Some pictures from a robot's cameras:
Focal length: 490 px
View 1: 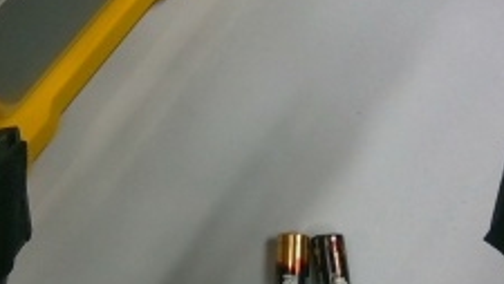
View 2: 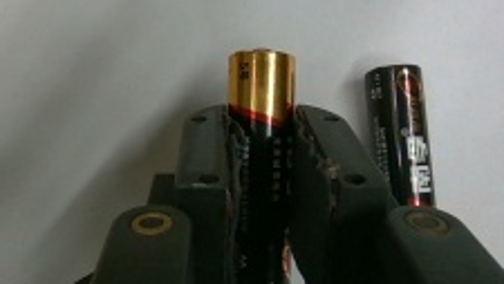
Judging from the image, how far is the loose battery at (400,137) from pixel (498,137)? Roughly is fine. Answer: 3 cm
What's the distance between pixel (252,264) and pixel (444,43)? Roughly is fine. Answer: 9 cm
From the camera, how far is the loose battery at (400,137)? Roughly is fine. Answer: 12 cm
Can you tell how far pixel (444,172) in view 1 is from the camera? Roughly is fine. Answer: 23 cm
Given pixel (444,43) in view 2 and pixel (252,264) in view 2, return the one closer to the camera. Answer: Pixel (252,264) in view 2
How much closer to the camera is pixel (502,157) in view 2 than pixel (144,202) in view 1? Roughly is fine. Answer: 8 cm
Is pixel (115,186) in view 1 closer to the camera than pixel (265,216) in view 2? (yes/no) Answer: No
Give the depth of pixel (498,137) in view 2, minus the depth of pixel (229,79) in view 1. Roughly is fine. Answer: -11 cm
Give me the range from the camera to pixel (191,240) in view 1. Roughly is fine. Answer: 22 cm
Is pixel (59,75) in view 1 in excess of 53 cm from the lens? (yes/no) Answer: No
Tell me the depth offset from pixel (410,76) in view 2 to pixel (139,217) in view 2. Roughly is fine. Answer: -5 cm
